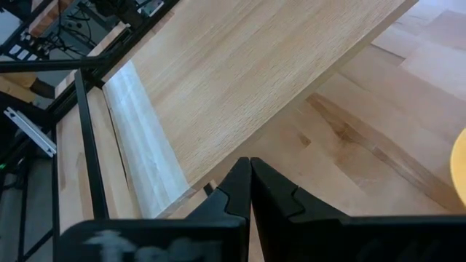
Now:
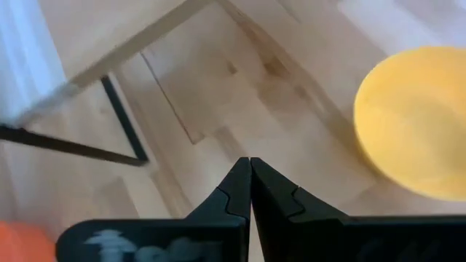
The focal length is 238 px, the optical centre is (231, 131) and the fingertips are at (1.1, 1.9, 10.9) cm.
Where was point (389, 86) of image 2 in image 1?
out of view
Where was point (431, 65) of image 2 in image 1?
out of view
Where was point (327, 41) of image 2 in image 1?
[399, 102]
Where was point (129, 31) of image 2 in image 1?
[233, 142]
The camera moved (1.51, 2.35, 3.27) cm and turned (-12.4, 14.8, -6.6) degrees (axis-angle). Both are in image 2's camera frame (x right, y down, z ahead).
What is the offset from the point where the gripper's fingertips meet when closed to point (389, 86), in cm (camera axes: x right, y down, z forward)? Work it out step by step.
In image 1: out of view, so can't triangulate
Depth ~ 21.3 cm
Right of the camera ~ 14.3 cm
Down from the camera ~ -4.1 cm
Offset = (right, down, depth) - fingertips = (14.3, -4.1, 21.3) - (1.1, 1.9, 10.9) = (13.2, -6.0, 10.4) cm
Is that point where the fingertips would close? no
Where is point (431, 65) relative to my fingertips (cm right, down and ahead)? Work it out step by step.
In image 1: out of view, so can't triangulate
Depth ~ 19.6 cm
Right of the camera ~ 16.7 cm
Down from the camera ~ -5.5 cm
Offset = (right, down, depth) - fingertips = (16.7, -5.5, 19.6) - (1.1, 1.9, 10.9) = (15.6, -7.4, 8.7) cm
Is that point where the fingertips would close? no
